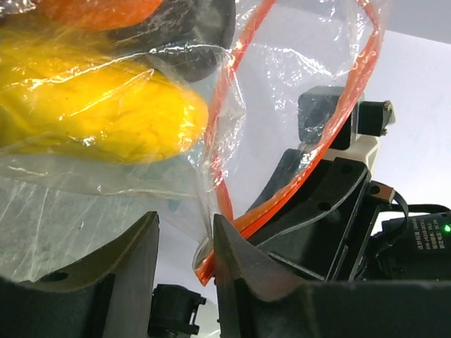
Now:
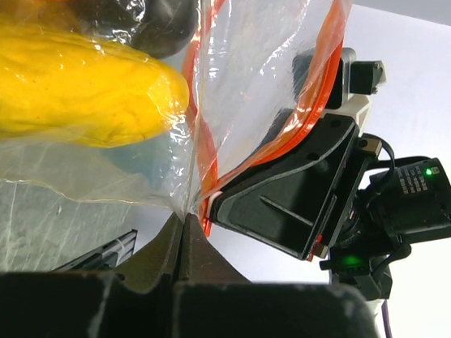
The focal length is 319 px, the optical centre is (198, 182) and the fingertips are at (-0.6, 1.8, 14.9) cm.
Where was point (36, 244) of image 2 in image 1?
[59, 258]
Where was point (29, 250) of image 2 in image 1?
[52, 264]
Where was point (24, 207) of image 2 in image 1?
[50, 221]
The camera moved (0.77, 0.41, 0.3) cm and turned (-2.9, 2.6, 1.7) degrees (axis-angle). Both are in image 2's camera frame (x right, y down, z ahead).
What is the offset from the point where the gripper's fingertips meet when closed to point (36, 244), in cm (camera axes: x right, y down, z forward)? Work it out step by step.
Match in image 1: (59, 258)
Lens distortion: small
With the camera's turn undone = (59, 258) rotated by (2.9, -2.6, -1.7) degrees = (45, 247)
Disparity in x = 45 - 36 = 9 px, too small to triangulate
Depth ~ 31.7 cm
Right of the camera ~ -16.2 cm
Down from the camera ~ 6.3 cm
From the fingertips = (right, down, depth) - fingertips = (-16.2, 6.3, 31.7) - (-0.6, 1.8, 14.9) = (-15.6, 4.5, 16.8) cm
If I closed now, would that point be between the fingertips? no
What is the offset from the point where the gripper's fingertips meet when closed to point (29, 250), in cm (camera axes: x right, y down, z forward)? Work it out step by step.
Match in image 1: (52, 264)
Lens distortion: small
With the camera's turn undone = (52, 264) rotated by (2.9, -2.6, -1.7) degrees = (38, 253)
Disparity in x = 38 - 29 = 9 px, too small to triangulate
Depth ~ 30.5 cm
Right of the camera ~ -16.3 cm
Down from the camera ~ 6.6 cm
From the fingertips = (right, down, depth) - fingertips = (-16.3, 6.6, 30.5) - (-0.6, 1.8, 14.9) = (-15.7, 4.8, 15.6) cm
If I closed now, would that point be between the fingertips? no
